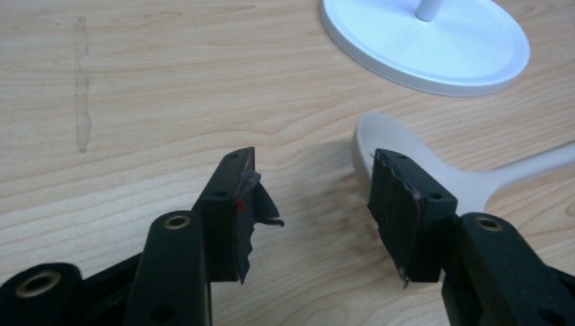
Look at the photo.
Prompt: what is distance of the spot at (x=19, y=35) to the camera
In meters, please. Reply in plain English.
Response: Approximately 0.235 meters.

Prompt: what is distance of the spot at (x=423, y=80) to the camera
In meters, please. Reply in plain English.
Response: Approximately 0.246 meters.

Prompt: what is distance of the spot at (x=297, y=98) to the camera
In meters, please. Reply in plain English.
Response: Approximately 0.232 meters.

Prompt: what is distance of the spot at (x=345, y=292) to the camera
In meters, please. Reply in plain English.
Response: Approximately 0.157 meters.

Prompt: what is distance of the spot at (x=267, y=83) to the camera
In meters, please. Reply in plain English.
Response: Approximately 0.237 meters.

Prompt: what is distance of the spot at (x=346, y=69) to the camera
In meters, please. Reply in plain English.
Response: Approximately 0.257 meters.

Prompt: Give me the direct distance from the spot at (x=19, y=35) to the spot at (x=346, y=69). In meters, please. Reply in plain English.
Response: It comes to 0.268 meters.

